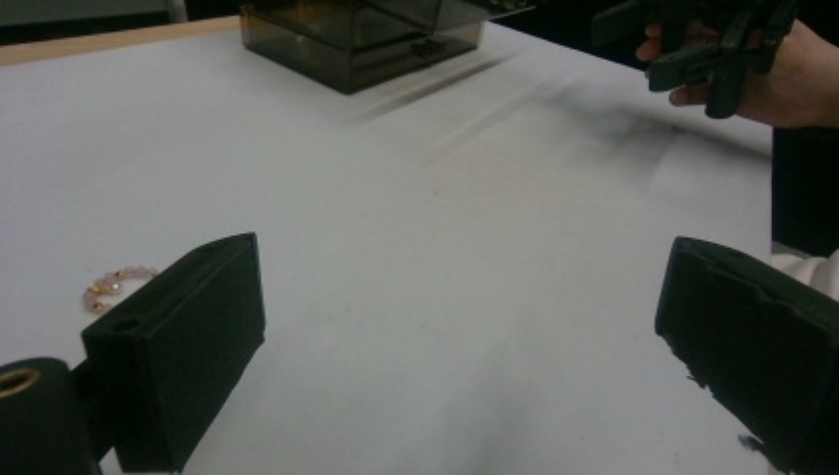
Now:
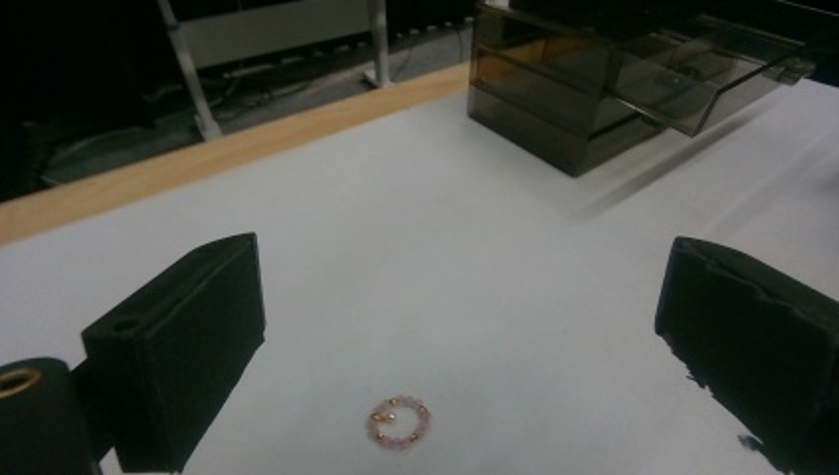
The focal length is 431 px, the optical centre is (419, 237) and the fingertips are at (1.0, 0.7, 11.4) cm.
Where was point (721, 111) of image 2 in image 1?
[449, 15]
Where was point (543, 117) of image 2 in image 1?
[311, 36]
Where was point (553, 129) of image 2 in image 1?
[322, 48]
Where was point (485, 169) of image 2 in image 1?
[259, 89]
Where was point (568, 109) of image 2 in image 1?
[331, 24]
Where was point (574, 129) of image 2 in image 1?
[339, 44]
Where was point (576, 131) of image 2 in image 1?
[341, 46]
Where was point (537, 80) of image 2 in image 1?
out of view
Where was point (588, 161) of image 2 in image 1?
[360, 81]
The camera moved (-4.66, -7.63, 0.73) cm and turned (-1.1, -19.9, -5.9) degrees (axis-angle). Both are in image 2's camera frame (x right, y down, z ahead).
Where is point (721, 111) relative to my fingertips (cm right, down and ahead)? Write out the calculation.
In image 1: (449, 15)
Lens distortion: small
With the camera's turn undone = (449, 15) rotated by (1.1, 19.9, 5.9) degrees = (638, -6)
Parallax in y = -6 - 111 = -117 px
Pixels from centre = -6 - 237 = -243 px
Depth = (focal length × move down - pixels from centre × move ahead) / parallax = (431 × (-7.63) - (-243) × 0.73) / (-117) = (-3288.53 - (-177.39)) / (-117) = -3111.14 / (-117) = 26.6 cm
Right of the camera ≈ 18.8 cm
Down from the camera ≈ -7.9 cm
Offset = (right, down, depth) - fingertips = (18.8, -7.9, 26.6) - (1.0, 0.7, 11.4) = (17.8, -8.6, 15.2) cm
Between the fingers? no
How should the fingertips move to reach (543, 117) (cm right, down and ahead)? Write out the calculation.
In image 1: (311, 36)
Lens distortion: small
With the camera's turn undone = (311, 36) rotated by (1.1, 19.9, 5.9) degrees = (484, 27)
Parallax in y = 27 - 117 = -90 px
Pixels from centre = 27 - 237 = -210 px
Depth = (focal length × move down - pixels from centre × move ahead) / parallax = (431 × (-7.63) - (-210) × 0.73) / (-90) = (-3288.53 - (-153.3)) / (-90) = -3135.23 / (-90) = 34.8 cm
Right of the camera = (x - centre x) × depth / focal length = (543 - 419) × 34.8 / 431 = 10.0 cm
Down from the camera = (y - centre y) × depth / focal length = (117 - 237) × 34.8 / 431 = -9.7 cm
Offset = (right, down, depth) - fingertips = (10.0, -9.7, 34.8) - (1.0, 0.7, 11.4) = (9.0, -10.4, 23.4) cm
Between the fingers? no
